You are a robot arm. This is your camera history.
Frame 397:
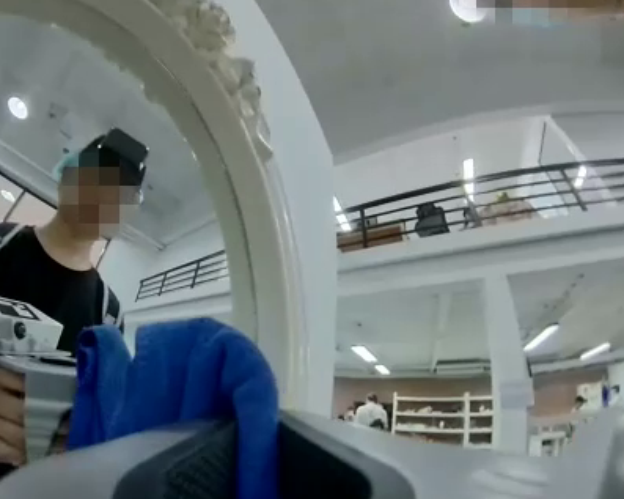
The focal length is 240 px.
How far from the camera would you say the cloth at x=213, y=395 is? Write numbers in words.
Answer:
eight centimetres
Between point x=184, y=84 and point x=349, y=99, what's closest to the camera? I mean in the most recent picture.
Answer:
point x=184, y=84
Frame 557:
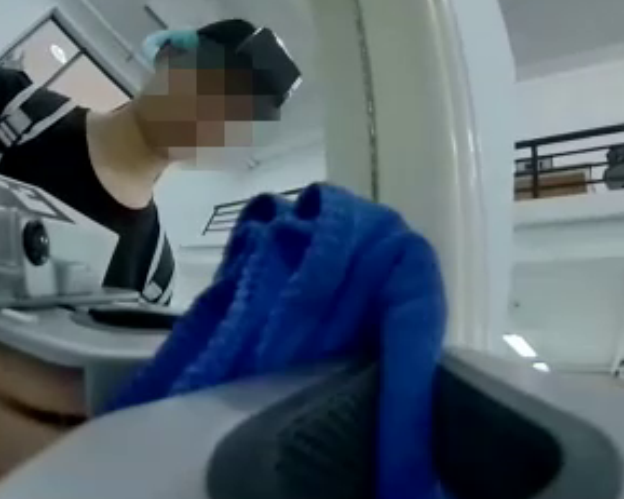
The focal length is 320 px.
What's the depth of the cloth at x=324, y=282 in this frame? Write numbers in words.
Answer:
ten centimetres
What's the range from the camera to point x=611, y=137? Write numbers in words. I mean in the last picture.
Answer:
two hundred eight centimetres
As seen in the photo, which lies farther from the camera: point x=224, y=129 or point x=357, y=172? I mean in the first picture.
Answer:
point x=357, y=172
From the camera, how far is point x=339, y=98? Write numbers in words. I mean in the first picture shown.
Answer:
three hundred thirty-six centimetres
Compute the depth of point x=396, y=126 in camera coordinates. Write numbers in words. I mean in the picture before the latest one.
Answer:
three hundred seventy-three centimetres
